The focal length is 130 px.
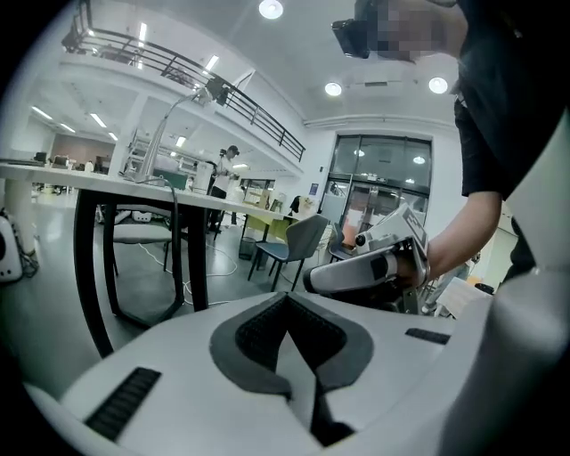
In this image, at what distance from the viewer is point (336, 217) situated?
14.413ft

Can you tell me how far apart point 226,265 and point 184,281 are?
1.746 ft

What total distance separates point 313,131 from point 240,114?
315.1cm

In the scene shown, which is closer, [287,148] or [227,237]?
[227,237]

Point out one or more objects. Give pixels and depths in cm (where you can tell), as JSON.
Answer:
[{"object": "railed mezzanine", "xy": [192, 69]}, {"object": "office chair", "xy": [301, 242], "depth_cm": 97.9}]

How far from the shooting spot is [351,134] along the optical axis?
413.9 centimetres

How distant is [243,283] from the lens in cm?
120.1

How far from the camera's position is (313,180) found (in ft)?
15.418

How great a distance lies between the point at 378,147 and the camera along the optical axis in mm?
3644

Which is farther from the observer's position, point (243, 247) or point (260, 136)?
point (260, 136)

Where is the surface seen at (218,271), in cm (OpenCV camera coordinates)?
(-69.1, 46.1, 127.7)

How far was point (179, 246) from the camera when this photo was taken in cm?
62.2

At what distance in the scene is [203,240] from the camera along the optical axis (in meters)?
0.378

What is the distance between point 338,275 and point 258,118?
456.0cm

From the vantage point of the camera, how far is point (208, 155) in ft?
8.454

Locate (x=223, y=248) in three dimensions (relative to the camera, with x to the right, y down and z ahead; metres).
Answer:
(-0.932, 0.322, 1.931)

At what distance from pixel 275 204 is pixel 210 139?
315.5cm

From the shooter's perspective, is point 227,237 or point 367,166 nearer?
point 227,237
